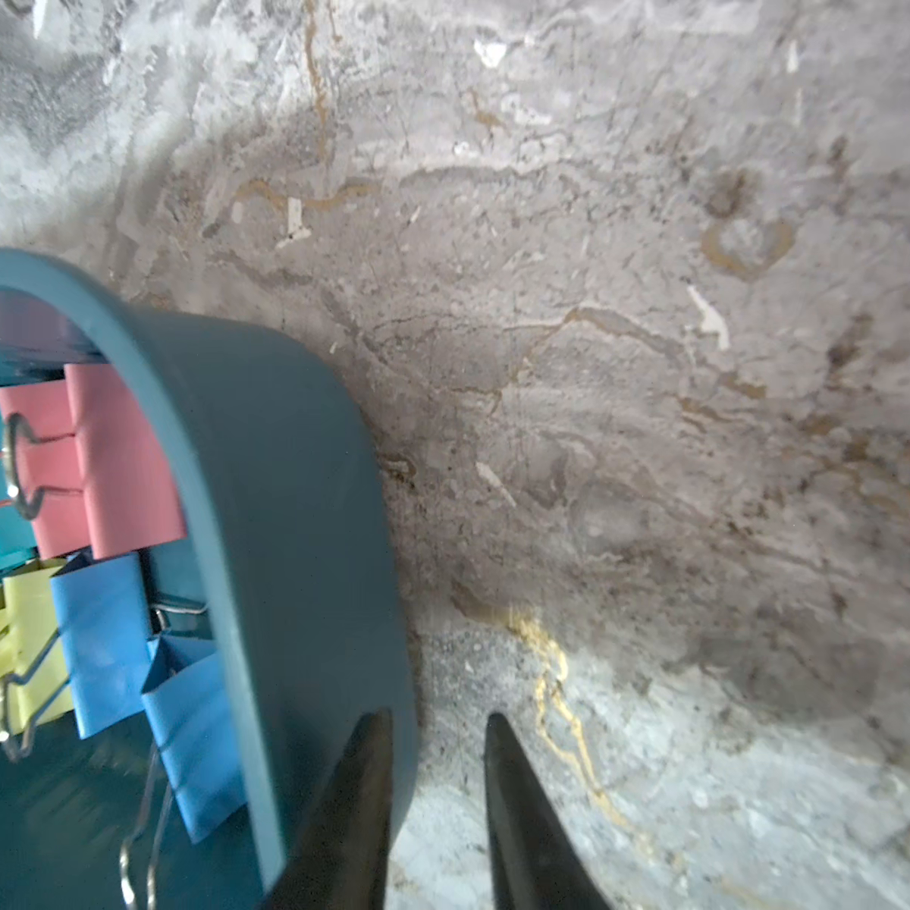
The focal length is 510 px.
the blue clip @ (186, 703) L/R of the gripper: left
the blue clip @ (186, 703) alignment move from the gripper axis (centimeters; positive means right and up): (-7.5, -4.1)
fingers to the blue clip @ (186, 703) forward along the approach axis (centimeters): 3.9
